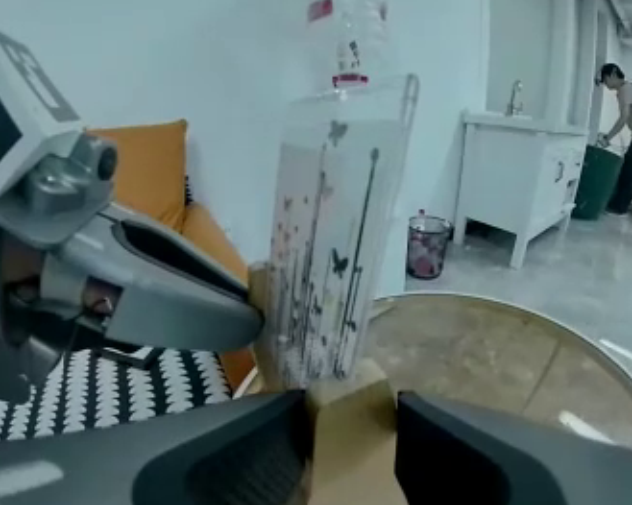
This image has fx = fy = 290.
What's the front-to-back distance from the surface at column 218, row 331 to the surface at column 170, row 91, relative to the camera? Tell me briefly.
About 2.1 ft further away.
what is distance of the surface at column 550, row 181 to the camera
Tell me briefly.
4.1 ft, roughly.
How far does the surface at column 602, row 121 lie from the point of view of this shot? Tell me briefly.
About 8.5 ft from the camera.
